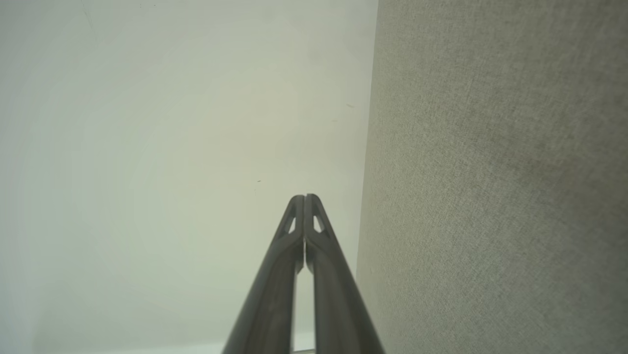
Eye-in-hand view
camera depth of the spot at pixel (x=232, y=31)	14 in
